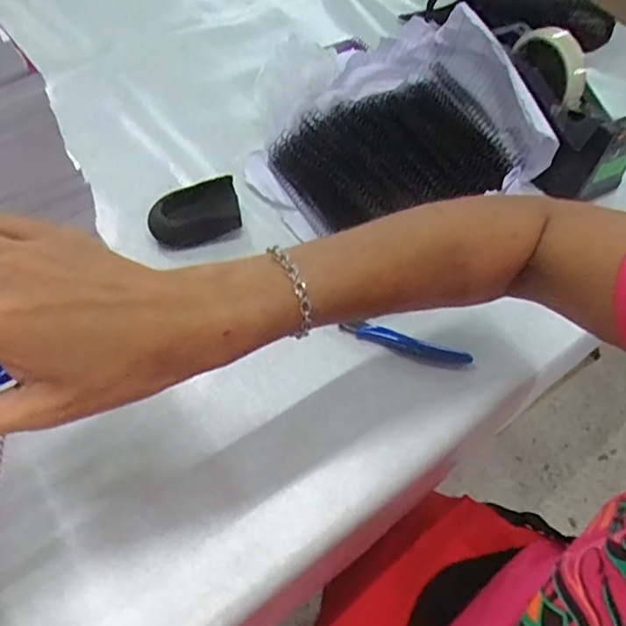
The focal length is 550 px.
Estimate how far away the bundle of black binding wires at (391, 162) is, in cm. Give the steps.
Endpoints: (283, 187), (490, 122)
Actual span ≈ 23.1 cm
Apparent span = √((490 - 283)² + (187 - 122)²) = 217 px
Depth = focal length × actual span / apparent span = 550 × 23.1 / 217 = 58.5 cm
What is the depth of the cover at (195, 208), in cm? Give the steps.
Endpoints: (149, 230), (238, 202)
Actual span ≈ 9.2 cm
Apparent span = √((238 - 149)² + (230 - 202)²) = 93 px
Depth = focal length × actual span / apparent span = 550 × 9.2 / 93 = 54.4 cm
